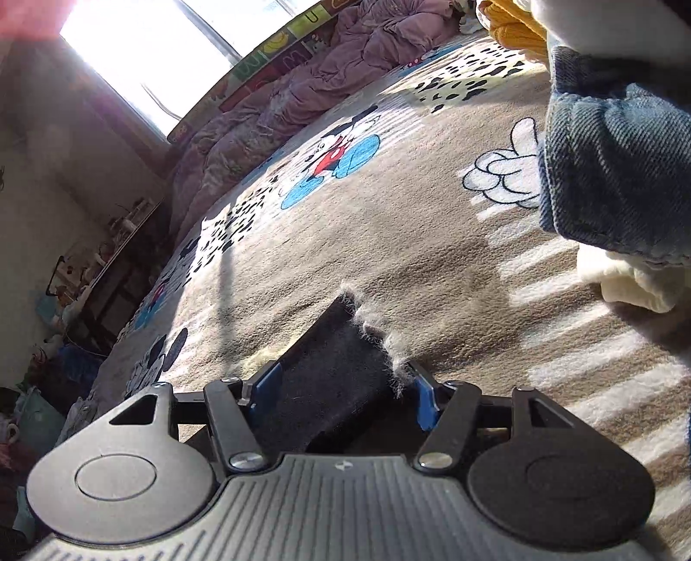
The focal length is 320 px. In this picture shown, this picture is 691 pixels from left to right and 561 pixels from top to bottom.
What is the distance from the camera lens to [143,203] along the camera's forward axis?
1.62 m

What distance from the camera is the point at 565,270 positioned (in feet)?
0.41

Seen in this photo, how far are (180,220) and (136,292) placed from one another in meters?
0.85

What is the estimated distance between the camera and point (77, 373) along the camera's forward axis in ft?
3.36

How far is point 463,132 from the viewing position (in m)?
0.27

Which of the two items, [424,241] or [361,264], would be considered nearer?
[424,241]

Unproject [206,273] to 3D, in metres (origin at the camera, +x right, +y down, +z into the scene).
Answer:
(-0.230, -0.031, 0.516)

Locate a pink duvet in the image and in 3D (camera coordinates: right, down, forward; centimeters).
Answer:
(302, 86), at (-14.4, -75.1, 100.4)

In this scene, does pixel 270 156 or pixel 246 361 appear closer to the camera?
pixel 246 361

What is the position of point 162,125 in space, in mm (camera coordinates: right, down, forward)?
(-990, -922, 1409)

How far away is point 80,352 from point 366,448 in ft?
5.14

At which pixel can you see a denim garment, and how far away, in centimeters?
(605, 172), 5.6 centimeters

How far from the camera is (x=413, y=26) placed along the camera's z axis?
0.72 m

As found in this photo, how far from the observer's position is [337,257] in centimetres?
26.3

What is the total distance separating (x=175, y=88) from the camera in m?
1.25

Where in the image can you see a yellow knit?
[513,30]

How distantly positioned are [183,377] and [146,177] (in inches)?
70.71

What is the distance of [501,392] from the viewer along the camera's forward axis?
114 mm

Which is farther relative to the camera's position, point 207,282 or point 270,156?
point 270,156

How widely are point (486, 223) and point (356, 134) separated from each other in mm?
404
